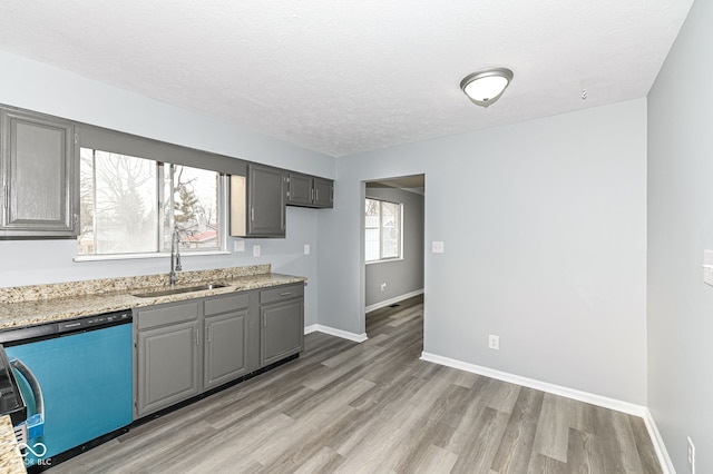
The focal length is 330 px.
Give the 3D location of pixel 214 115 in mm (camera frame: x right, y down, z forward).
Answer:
(-1296, -1113, 3008)

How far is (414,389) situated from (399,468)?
3.40 ft

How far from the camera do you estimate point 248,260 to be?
12.5 feet

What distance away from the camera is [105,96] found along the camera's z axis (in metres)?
2.40

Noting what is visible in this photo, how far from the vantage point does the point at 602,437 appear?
229cm

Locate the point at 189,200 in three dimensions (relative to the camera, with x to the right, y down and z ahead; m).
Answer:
(-1.68, -0.37, 3.33)

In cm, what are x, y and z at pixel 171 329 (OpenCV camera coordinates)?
(-141, 71, 250)

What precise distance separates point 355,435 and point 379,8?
261cm

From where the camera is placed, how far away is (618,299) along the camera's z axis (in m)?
2.64

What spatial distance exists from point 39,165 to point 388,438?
9.60ft

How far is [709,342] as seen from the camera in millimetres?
1407

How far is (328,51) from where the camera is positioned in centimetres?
195

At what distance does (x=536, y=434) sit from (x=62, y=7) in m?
3.77

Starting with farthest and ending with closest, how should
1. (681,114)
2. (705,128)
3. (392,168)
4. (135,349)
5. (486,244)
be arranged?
(392,168) → (486,244) → (135,349) → (681,114) → (705,128)

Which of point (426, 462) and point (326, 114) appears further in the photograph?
point (326, 114)

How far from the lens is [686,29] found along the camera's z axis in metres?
1.62

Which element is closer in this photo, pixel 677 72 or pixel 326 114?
pixel 677 72

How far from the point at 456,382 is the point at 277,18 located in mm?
3197

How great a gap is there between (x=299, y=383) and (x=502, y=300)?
2.09 metres

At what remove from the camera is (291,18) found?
1.66 meters

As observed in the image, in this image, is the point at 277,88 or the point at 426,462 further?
the point at 277,88

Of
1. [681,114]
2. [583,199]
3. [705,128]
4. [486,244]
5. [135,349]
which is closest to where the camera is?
[705,128]

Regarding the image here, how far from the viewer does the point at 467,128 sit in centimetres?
329
